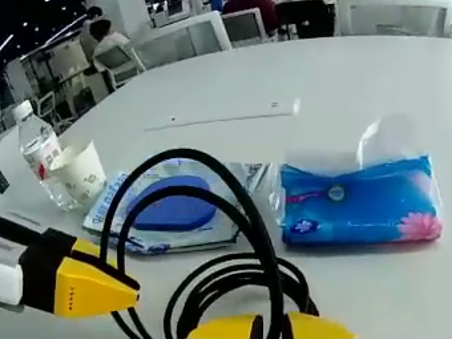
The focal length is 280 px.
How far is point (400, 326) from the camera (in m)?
0.168
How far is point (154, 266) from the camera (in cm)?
25.6
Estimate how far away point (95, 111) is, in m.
0.812
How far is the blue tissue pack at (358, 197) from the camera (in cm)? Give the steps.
Physical span ≈ 6.0 cm
Edge pixels: (357, 170), (362, 243)
Span in the image = sqrt((362 - 357)^2 + (243 - 170)^2) = 73 px
Depth = focal length * physical span / span in the image = 280 * 6.0 / 73 = 23.0 cm
